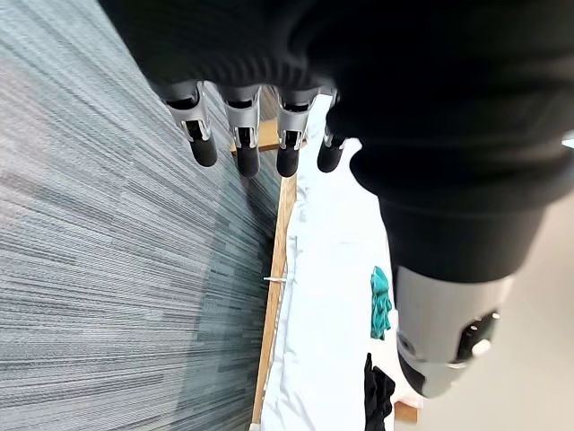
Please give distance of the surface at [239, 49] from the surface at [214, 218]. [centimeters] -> 101.6 centimeters.
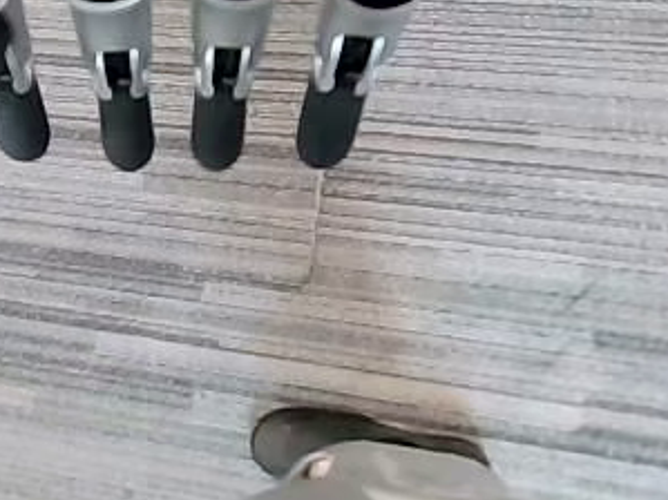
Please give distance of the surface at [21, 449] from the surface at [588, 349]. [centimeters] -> 47.1 centimeters.
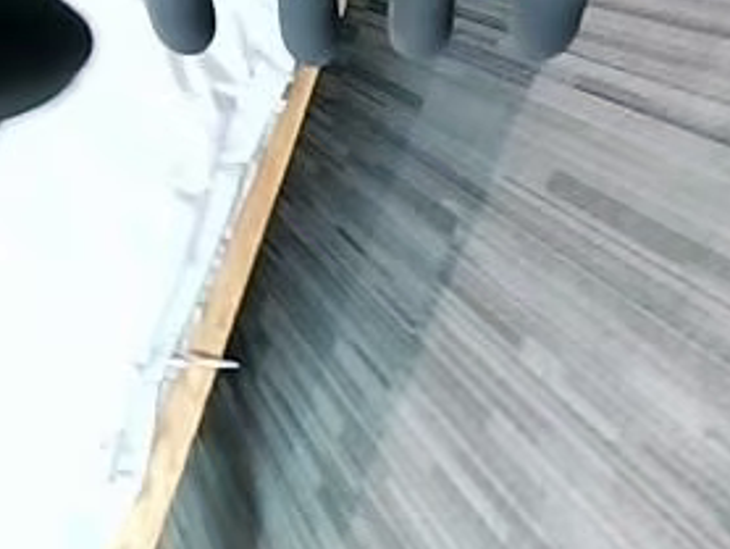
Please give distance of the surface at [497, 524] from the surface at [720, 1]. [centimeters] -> 60.1 centimeters.
